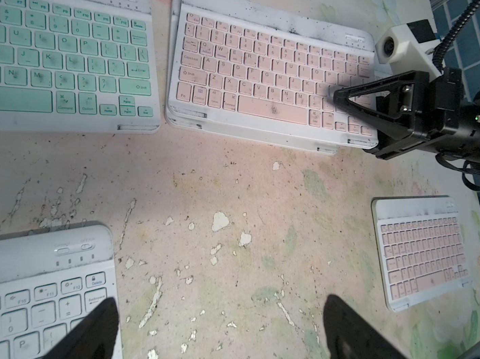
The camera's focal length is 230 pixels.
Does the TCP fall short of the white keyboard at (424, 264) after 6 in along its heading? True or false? true
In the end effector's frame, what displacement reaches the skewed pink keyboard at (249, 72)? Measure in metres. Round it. right by 0.03 m, then up by 0.06 m, then forward by 0.21 m
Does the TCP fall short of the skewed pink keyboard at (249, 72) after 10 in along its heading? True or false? false
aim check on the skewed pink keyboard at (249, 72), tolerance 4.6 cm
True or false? false
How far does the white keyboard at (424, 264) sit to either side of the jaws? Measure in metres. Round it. right by 0.32 m
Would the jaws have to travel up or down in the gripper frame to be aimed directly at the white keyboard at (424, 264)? down
